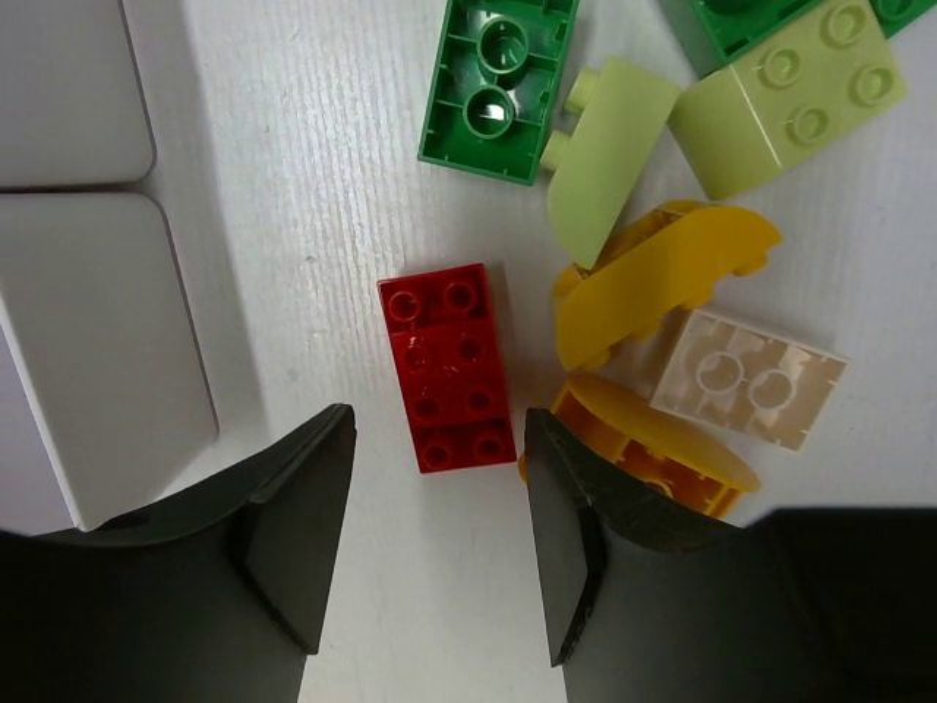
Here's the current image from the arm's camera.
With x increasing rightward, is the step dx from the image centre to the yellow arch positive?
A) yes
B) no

A

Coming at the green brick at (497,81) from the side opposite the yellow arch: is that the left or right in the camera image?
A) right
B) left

B

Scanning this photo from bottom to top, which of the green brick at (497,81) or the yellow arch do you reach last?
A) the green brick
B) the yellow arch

A

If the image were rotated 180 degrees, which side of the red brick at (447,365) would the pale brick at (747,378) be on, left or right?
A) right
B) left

B

